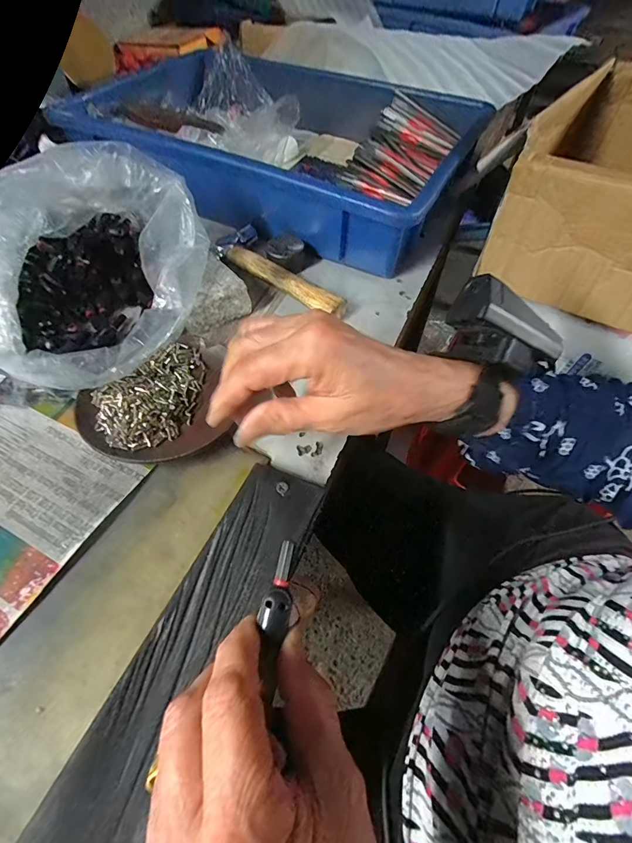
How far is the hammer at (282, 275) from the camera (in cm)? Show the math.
Opposite edges: (233, 232), (339, 316)
Physical span across the view ≈ 12.7 cm
Span in pixels = √((339 - 233)² + (316 - 232)²) = 135 px
Focal length ≈ 400 px
Depth = focal length · physical span / span in pixels = 400 · 12.7 / 135 = 37.6 cm
